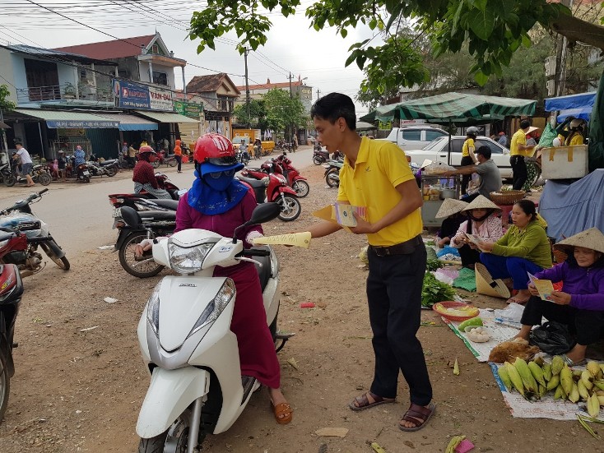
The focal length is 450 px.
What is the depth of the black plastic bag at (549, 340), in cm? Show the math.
Edges: (528, 340), (575, 340)
Real span ≈ 36.0 cm
Span in pixels = 575 - 528 = 47 px
Depth = focal length · real span / span in pixels = 450 · 36.0 / 47 = 344.7 cm
